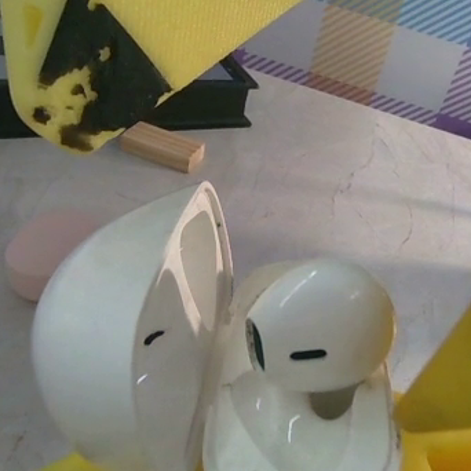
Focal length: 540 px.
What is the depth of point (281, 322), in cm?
6.1
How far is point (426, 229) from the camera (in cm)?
44.7
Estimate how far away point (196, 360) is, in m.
0.07
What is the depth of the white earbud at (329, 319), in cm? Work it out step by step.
Actual size ≈ 1.7 cm
Opposite edges: (271, 379), (371, 278)
Apparent size = √((371 - 271)² + (379 - 278)²) = 142 px
Distance = focal length · actual size / apparent size = 540 · 1.7 / 142 = 6.5 cm
